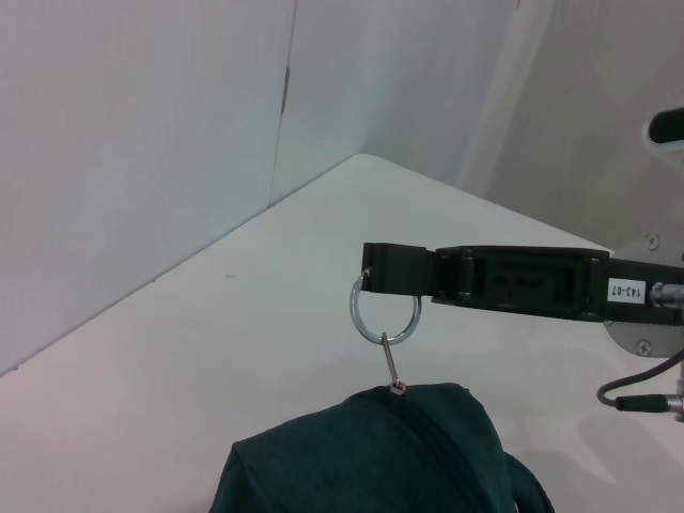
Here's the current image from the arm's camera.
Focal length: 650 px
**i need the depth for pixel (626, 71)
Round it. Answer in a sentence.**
I'd say 125 cm.

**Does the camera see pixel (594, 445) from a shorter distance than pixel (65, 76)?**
No.

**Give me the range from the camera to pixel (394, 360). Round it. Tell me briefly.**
Close to 51 cm.

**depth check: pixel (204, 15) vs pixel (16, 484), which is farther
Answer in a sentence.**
Pixel (204, 15) is farther.

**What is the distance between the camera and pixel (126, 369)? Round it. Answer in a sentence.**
I'd say 45 cm.

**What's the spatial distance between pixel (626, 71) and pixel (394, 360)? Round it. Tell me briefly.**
Best guess: 99 cm.

